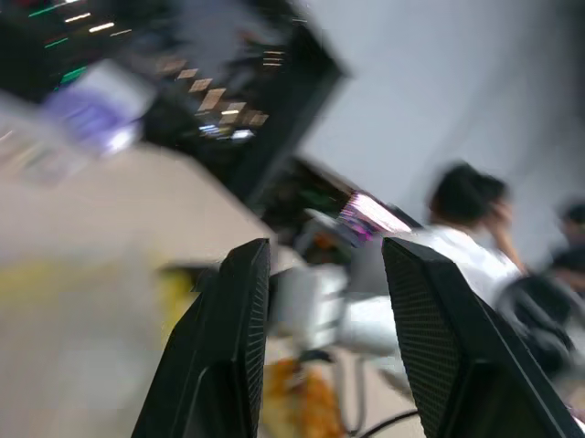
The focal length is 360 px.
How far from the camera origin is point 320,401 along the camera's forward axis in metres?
0.333

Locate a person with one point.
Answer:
[466,242]

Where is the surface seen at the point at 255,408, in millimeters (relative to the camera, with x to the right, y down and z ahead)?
(-8, 37, 72)

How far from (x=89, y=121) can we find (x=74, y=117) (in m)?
0.021

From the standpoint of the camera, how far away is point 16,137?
1.439 ft

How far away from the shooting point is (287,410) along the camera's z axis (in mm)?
311

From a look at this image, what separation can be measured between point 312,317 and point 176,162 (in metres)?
0.658

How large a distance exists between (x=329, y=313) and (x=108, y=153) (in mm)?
521

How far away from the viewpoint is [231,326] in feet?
0.212

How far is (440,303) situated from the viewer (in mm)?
69

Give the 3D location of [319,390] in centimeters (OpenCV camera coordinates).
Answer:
(2.2, 16.0, 34.4)

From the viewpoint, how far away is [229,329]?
64mm

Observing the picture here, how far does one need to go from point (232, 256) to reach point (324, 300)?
15.4 cm

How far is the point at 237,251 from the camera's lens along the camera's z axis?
90 mm

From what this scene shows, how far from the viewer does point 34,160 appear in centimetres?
43.0
